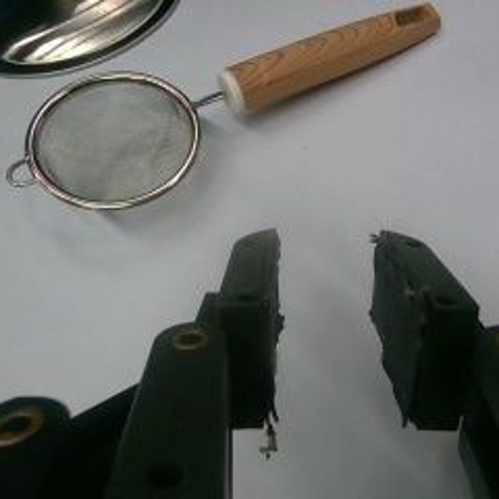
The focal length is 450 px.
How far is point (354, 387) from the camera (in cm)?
15.2
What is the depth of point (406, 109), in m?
0.214
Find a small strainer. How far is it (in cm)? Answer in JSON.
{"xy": [113, 138], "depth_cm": 21.4}
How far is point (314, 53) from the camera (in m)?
0.206
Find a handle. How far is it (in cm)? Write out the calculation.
Location: (339, 50)
Endpoints: (322, 33), (338, 76)
Span in the image = sqrt((338 - 322)**2 + (76 - 33)**2) = 46 px
True span ~ 2.1 cm
Depth = focal length * true span / span in the image = 450 * 2.1 / 46 = 20.5 cm
